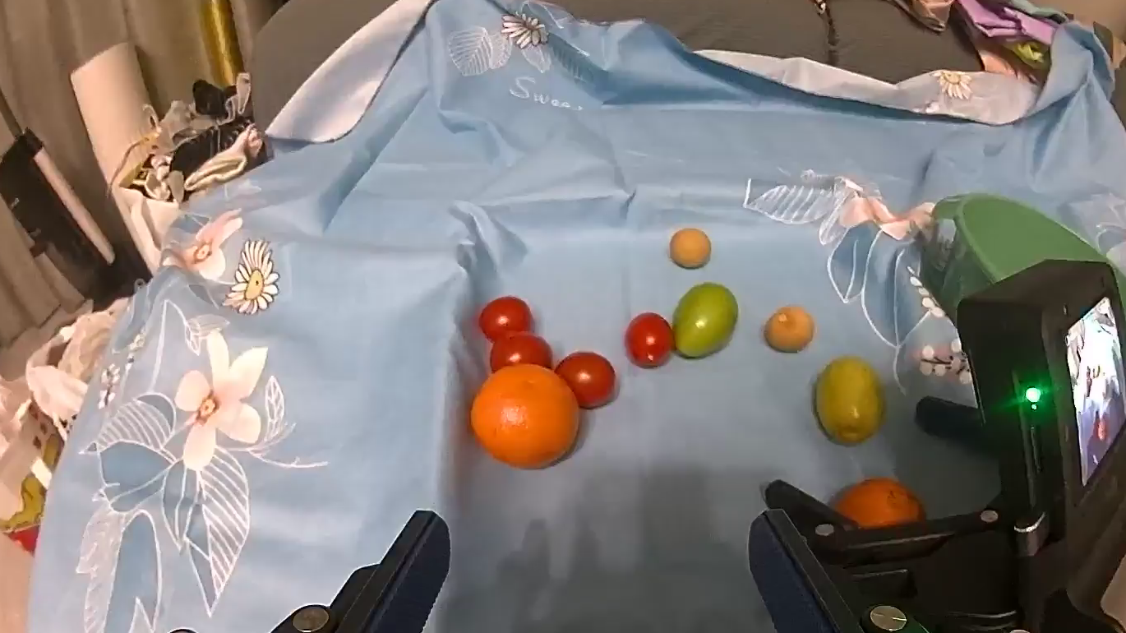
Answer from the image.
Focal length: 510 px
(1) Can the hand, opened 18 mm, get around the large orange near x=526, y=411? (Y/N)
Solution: N.
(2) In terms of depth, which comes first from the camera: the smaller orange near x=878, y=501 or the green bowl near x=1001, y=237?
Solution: The smaller orange, it seems.
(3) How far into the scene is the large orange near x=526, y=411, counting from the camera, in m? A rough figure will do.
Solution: Estimated at 0.20 m.
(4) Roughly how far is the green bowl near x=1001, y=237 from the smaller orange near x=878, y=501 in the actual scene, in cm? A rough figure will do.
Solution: It's about 27 cm.
